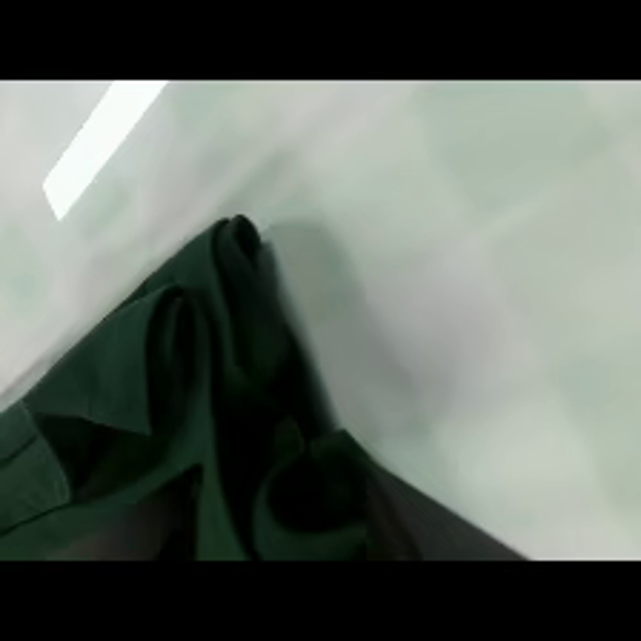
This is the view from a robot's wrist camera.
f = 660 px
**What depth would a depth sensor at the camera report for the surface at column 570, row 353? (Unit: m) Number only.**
0.174

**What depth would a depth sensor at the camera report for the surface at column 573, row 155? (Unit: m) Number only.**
0.161

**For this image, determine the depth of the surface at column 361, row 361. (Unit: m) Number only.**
0.217

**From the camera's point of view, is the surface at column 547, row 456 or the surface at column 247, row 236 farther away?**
surface at column 247, row 236

